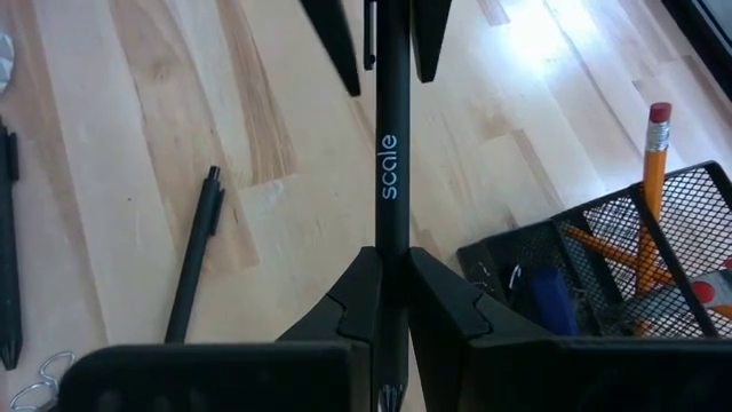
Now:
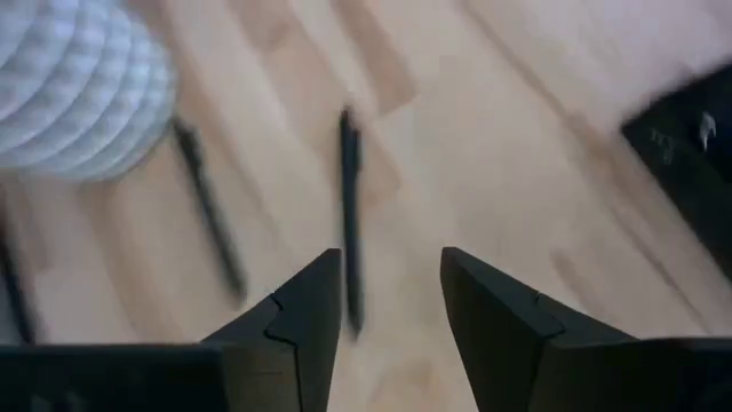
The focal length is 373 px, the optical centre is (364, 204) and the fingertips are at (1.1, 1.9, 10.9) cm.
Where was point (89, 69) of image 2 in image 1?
out of view
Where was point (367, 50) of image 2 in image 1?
[256, 115]
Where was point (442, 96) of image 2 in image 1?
[316, 181]
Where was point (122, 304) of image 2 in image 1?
out of view
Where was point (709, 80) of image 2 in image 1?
[523, 230]
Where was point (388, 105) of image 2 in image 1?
[262, 176]
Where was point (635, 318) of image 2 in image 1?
out of view
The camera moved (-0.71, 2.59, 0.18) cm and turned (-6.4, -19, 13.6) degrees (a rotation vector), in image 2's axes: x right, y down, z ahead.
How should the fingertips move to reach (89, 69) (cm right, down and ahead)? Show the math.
Same point in image 1: out of view, so can't triangulate
Depth ≈ 20.7 cm
Right of the camera ≈ -15.5 cm
Down from the camera ≈ -7.6 cm
Offset = (right, down, depth) − fingertips = (-15.5, -7.6, 20.7) − (1.1, 1.9, 10.9) = (-16.6, -9.5, 9.8) cm
Would the fingertips close on that exact spot? no
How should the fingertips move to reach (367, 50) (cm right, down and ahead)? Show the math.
Same point in image 1: (256, 115)
Lens distortion: small
Corrected for the turn = (256, 115) rotated by (6.4, 19, -13.6) degrees = (358, 88)
Shift in y = 88 − 50 = 38 px
Pixels from centre = 88 − 204 = -116 px
Depth = (focal length × move down − pixels from centre × move ahead) ÷ shift = (373 × 2.59 − (-116) × 0.18) ÷ 38 = (966.07 − (-20.88)) ÷ 38 = 986.95 ÷ 38 = 26.0 cm
Right of the camera = (x − centre x) × depth ÷ focal length = (367 − 364) × 26.0 ÷ 373 = 0.2 cm
Down from the camera = (y − centre y) × depth ÷ focal length = (50 − 204) × 26.0 ÷ 373 = -10.7 cm
Offset = (right, down, depth) − fingertips = (0.2, -10.7, 26.0) − (1.1, 1.9, 10.9) = (-0.9, -12.6, 15.1) cm
Would the fingertips close on that exact spot? no
